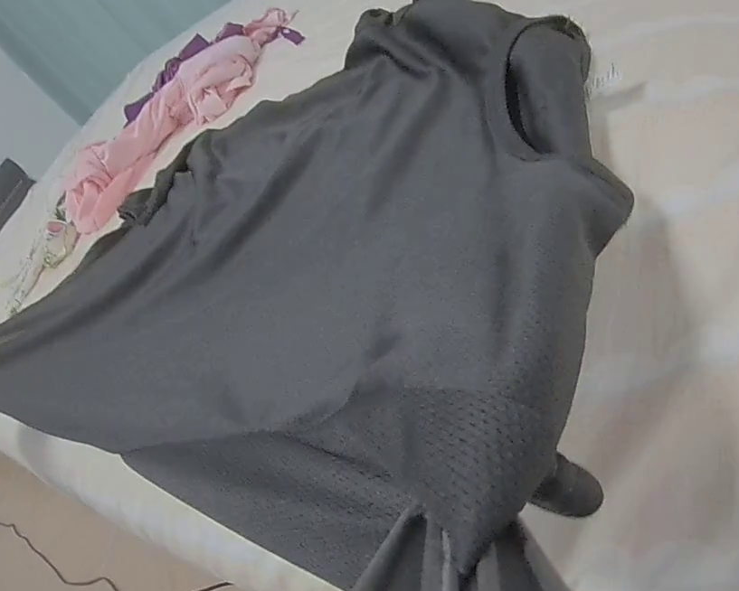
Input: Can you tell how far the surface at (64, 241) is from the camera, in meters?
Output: Roughly 0.671 meters
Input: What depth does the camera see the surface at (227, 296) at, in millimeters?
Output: Roughly 312 millimeters
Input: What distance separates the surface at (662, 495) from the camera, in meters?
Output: Roughly 0.128 meters
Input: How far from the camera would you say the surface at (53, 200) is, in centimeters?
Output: Roughly 71.9 centimeters
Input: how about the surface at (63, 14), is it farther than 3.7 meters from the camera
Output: No
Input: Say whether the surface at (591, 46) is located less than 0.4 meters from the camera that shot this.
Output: Yes
